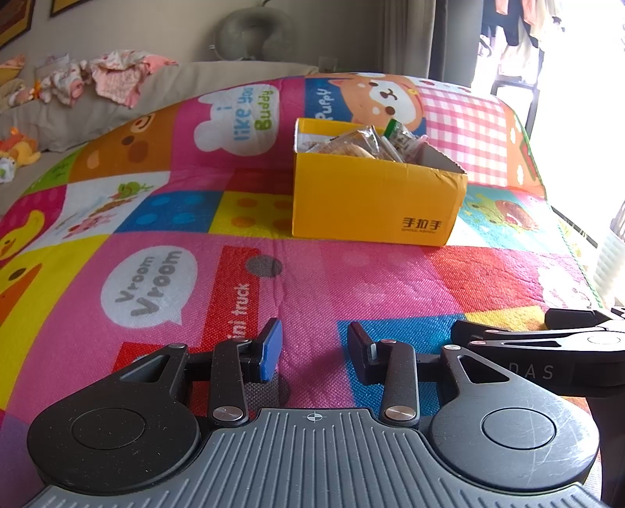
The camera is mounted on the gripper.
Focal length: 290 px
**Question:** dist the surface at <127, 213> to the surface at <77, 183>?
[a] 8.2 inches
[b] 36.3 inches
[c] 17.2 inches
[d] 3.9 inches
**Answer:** a

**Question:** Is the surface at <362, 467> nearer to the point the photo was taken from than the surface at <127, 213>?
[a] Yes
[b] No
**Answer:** a

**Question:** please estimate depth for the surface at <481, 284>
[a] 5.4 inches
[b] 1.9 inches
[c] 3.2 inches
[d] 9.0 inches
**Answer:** d

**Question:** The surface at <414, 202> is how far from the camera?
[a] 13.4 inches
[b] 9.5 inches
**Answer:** b

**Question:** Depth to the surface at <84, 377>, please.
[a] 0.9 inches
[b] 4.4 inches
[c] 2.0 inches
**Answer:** b

